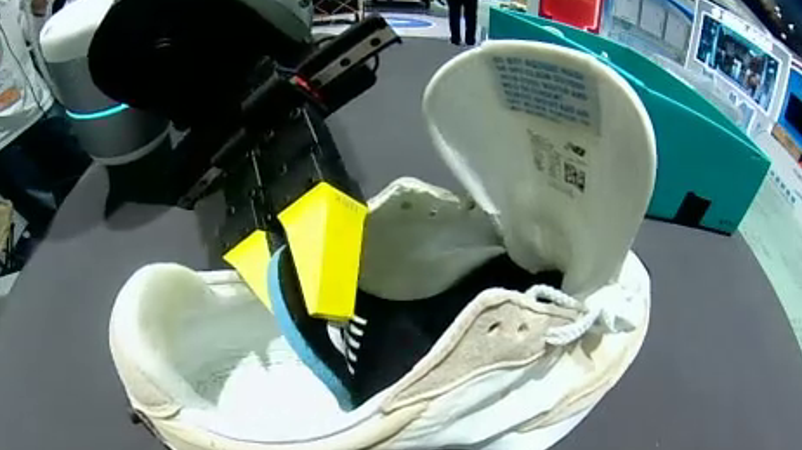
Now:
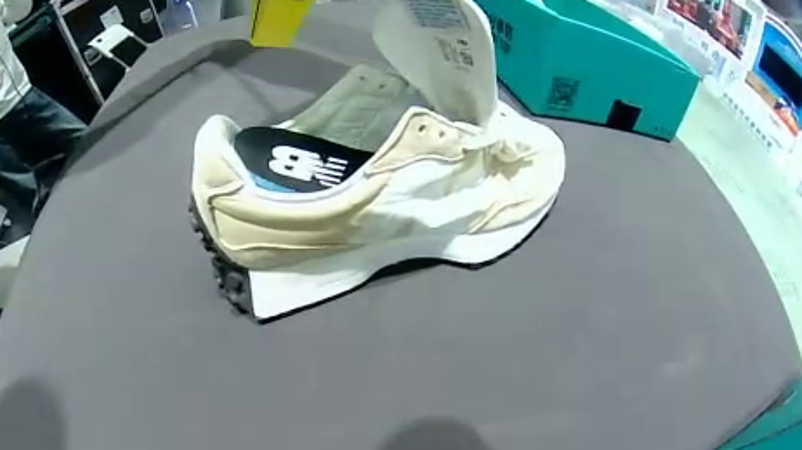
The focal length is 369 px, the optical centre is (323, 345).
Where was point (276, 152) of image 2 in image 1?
moved
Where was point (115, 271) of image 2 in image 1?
[77, 391]
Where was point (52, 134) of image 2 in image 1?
[75, 156]
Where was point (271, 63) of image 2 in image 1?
hidden
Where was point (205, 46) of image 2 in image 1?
hidden
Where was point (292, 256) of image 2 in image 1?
out of view
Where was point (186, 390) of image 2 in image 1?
out of view
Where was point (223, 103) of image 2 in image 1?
hidden
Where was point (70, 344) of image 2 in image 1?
out of view
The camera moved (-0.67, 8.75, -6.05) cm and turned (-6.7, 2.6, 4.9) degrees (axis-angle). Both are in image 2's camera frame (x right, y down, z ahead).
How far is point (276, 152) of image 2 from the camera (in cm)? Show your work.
Match in image 1: it moved, so can't triangulate
Depth ~ 18.6 cm
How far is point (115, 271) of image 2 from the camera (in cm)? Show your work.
Match in image 1: (77, 391)
Lens distortion: too large to triangulate
Depth ~ 28.0 cm
